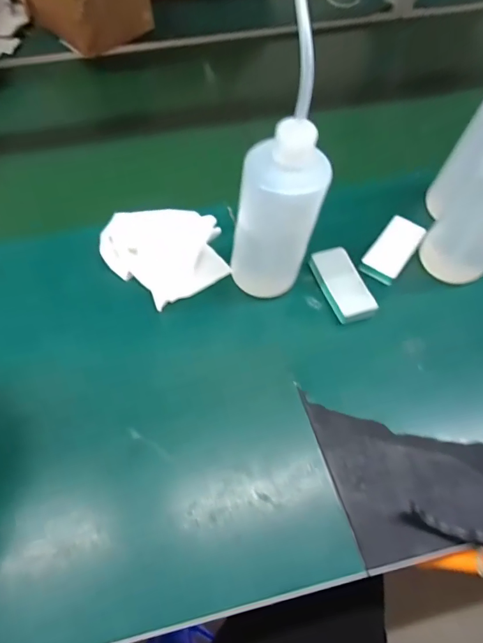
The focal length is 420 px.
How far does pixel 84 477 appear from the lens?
44.0 centimetres

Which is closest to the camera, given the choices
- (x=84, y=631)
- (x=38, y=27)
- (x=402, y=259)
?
(x=84, y=631)

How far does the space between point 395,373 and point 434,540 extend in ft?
0.56

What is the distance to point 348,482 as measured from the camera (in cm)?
37.5

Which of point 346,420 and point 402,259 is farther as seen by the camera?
point 402,259

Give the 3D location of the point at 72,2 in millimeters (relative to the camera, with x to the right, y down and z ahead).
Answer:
(-254, -454, 676)

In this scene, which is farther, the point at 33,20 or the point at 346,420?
the point at 33,20

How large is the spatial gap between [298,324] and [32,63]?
0.61 metres

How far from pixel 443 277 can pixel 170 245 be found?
0.32m

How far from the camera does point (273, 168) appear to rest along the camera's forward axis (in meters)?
0.38

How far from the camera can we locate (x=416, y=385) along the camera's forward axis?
45.0cm

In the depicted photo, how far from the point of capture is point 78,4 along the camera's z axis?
2.210 feet

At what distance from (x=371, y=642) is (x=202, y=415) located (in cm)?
40.2

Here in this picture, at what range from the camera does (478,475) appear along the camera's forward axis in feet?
1.27

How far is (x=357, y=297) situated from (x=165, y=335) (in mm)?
217

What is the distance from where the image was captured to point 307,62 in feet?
1.10

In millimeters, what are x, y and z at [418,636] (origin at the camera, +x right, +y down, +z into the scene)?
(358, 641, 782)

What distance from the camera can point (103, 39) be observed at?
2.374ft

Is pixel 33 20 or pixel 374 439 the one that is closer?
pixel 374 439

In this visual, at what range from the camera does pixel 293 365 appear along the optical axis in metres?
0.46

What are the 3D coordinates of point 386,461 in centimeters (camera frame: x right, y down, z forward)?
(13.5, 13.6, 38.9)

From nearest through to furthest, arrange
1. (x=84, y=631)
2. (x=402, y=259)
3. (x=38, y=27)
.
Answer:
(x=84, y=631) < (x=402, y=259) < (x=38, y=27)

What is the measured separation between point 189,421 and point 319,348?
0.540ft
